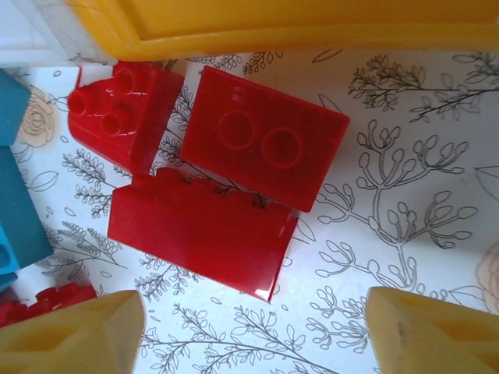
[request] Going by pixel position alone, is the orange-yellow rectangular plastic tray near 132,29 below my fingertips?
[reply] No
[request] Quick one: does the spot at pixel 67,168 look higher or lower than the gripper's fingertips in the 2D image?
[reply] Higher
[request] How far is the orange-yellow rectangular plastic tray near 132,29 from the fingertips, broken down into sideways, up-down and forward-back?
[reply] Left by 34 millimeters, then up by 76 millimeters, then forward by 25 millimeters
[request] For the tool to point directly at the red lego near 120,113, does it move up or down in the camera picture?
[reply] Up
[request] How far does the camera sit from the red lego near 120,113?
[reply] 109 millimeters
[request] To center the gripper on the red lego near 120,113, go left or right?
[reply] Left
